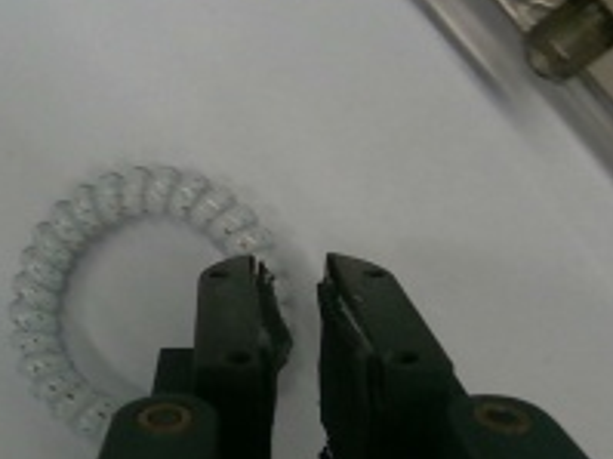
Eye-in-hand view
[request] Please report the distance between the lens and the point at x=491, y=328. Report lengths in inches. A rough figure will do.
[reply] Estimated at 5in.
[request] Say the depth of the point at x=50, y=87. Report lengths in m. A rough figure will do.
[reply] Roughly 0.13m.
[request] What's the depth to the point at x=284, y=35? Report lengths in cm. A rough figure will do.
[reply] Maybe 13cm.
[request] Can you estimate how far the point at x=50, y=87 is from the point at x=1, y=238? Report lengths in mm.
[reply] Straight line: 31mm.
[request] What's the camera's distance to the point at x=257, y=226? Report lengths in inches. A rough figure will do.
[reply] Estimated at 5in.
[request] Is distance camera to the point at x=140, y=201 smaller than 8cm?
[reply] no
